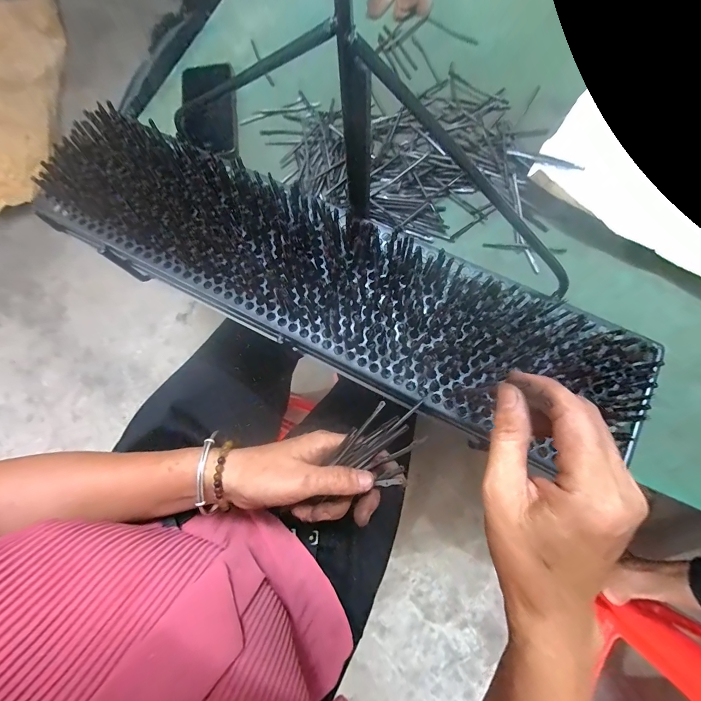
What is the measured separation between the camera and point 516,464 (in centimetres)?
17.6

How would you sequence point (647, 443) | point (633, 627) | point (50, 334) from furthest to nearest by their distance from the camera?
1. point (50, 334)
2. point (633, 627)
3. point (647, 443)

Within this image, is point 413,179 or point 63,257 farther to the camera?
point 63,257

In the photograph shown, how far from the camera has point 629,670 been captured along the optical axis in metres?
0.800

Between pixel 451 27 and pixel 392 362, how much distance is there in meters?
0.567

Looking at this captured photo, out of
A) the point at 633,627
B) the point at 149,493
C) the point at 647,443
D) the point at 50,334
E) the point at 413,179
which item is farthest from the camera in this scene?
the point at 50,334

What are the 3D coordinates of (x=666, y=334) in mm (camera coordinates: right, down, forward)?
(351, -18, 359)

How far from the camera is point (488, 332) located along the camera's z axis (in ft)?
0.940

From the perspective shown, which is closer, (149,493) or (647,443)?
(149,493)

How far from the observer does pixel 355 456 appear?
26.2cm

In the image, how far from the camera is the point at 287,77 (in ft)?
1.582

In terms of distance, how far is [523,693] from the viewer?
0.533ft

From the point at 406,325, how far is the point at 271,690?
0.261 metres

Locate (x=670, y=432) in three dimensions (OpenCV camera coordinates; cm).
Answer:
(34.0, 8.7, 34.4)

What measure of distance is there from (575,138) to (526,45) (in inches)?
8.01

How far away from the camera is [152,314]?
1.055 meters

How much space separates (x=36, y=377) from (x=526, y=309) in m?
1.469

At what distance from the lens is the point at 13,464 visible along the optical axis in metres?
0.268

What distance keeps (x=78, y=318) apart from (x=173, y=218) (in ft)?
3.528

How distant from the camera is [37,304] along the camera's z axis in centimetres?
113.9

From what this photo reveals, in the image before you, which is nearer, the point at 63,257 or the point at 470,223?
the point at 470,223

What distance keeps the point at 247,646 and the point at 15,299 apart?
1.552 meters

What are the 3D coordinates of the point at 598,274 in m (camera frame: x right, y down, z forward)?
(0.296, -0.091, 0.387)
